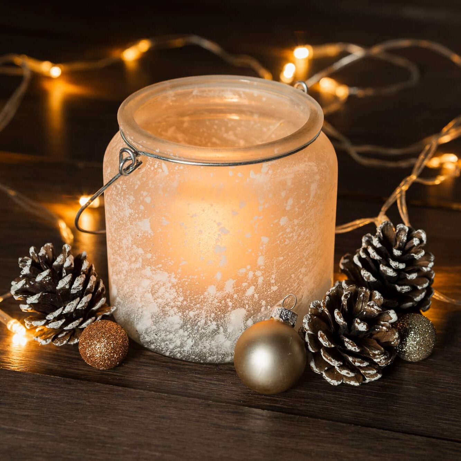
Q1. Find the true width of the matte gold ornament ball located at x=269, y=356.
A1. About 3.4 centimetres

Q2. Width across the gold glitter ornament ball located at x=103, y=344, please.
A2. About 2.5 centimetres

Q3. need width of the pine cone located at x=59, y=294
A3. About 5.2 centimetres

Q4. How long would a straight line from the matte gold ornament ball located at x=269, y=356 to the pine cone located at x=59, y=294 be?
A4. About 11.6 centimetres

